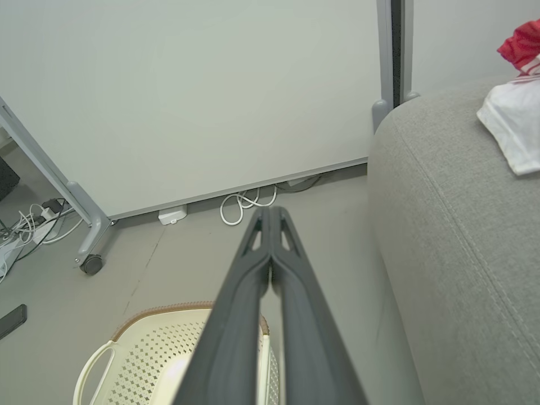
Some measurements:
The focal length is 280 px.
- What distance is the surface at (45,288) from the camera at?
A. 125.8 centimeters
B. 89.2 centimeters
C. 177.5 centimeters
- B
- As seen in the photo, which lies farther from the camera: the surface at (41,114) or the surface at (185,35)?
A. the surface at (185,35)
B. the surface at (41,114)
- B
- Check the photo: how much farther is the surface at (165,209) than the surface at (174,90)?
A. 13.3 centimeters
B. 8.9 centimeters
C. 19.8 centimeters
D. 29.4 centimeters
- D
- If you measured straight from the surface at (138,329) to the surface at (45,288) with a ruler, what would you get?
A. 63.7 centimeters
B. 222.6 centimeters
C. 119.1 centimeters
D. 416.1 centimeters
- A
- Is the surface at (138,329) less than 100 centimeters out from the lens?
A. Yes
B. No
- A
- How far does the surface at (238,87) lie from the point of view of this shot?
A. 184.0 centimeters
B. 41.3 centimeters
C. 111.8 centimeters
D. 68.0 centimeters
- D
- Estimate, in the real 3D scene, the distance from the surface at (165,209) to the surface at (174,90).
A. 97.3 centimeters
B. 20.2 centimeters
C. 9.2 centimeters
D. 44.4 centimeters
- D
